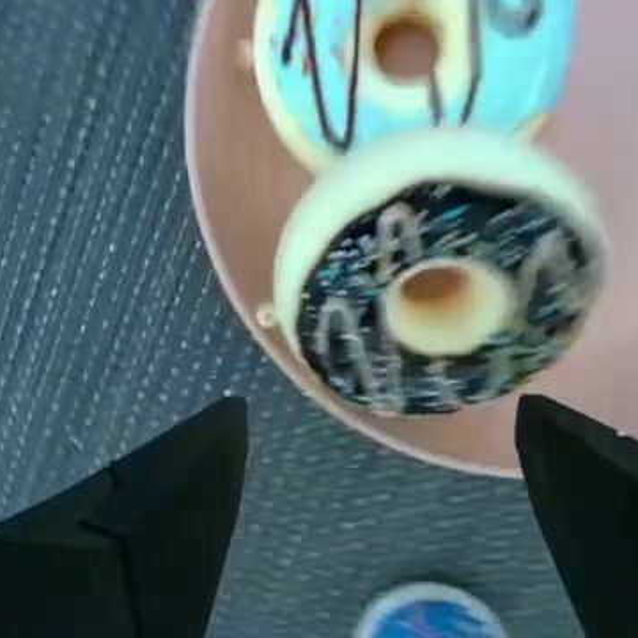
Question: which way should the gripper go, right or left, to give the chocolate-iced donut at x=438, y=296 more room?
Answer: left

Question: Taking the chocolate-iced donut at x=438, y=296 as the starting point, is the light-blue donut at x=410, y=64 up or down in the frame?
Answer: up

